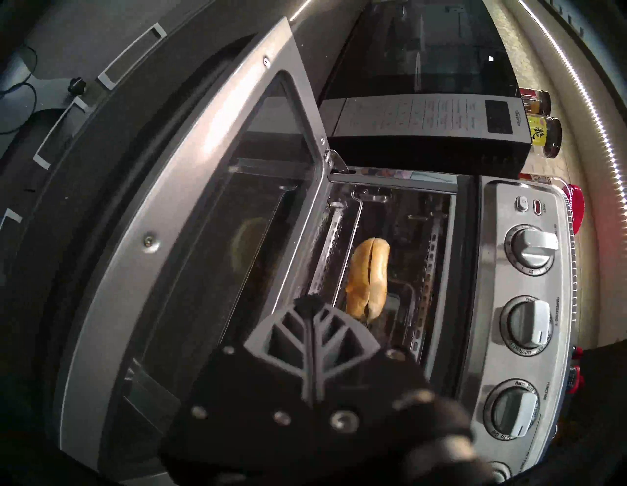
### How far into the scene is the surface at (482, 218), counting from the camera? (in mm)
Close to 221 mm.

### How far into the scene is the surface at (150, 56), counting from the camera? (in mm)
Close to 151 mm.

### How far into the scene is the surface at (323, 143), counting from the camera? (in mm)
Close to 280 mm.

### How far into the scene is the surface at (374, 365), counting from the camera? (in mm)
Close to 67 mm.

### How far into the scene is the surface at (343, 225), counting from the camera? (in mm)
Close to 292 mm.

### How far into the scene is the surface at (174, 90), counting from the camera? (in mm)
Close to 177 mm.

